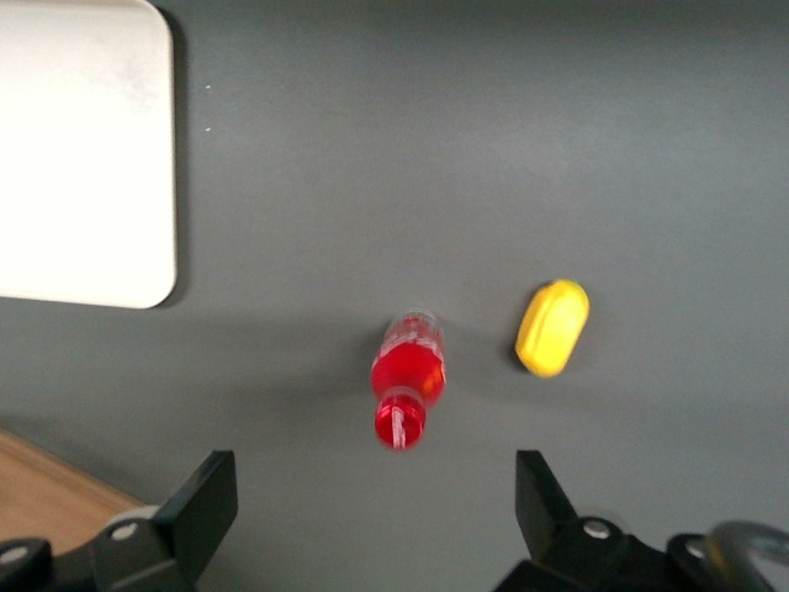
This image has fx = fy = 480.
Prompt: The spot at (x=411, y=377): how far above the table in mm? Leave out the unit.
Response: 148

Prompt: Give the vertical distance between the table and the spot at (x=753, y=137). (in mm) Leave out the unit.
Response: 0

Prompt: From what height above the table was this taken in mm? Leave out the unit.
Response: 420

